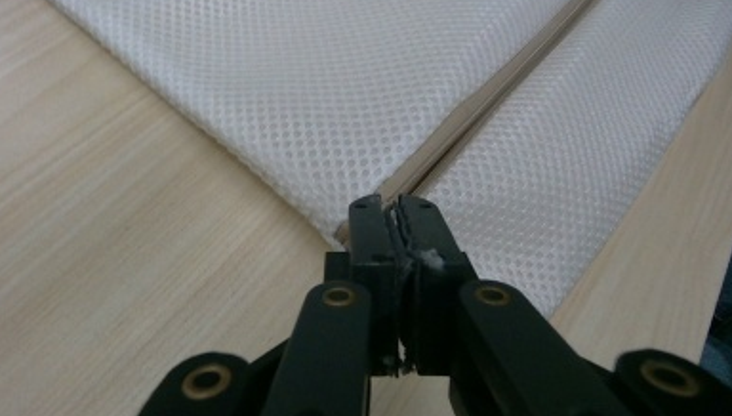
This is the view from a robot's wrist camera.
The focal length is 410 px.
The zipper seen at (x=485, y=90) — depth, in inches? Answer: about 7.2 in
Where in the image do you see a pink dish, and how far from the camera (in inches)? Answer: This image doesn't seem to have a pink dish in it.
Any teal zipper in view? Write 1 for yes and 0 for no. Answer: 0
